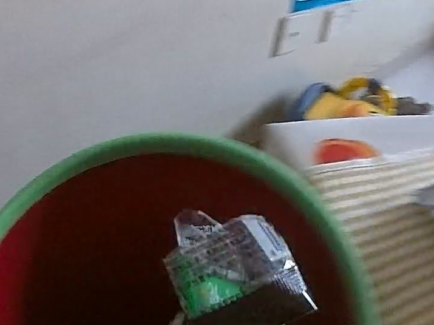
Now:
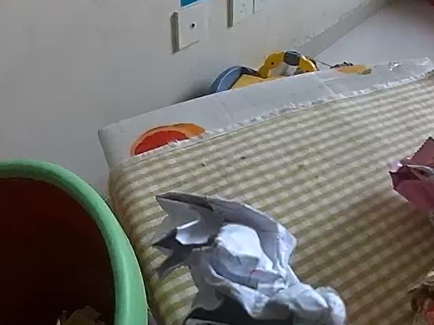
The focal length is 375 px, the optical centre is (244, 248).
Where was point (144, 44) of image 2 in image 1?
[250, 42]
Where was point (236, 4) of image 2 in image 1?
[332, 21]
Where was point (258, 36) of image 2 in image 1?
[341, 56]
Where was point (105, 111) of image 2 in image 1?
[201, 102]
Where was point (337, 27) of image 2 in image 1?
[399, 59]
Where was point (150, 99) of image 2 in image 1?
[240, 99]
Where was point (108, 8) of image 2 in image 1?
out of view
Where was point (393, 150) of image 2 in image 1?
out of view
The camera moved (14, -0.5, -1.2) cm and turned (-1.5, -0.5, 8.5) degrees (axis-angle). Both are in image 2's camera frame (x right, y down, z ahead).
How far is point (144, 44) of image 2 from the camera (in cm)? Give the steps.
Match in image 1: (250, 42)
Lens distortion: too large to triangulate
Depth by eye ~ 57.5 cm
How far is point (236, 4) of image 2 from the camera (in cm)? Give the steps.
Match in image 1: (332, 21)
Lens distortion: too large to triangulate
Depth by eye ~ 70.8 cm
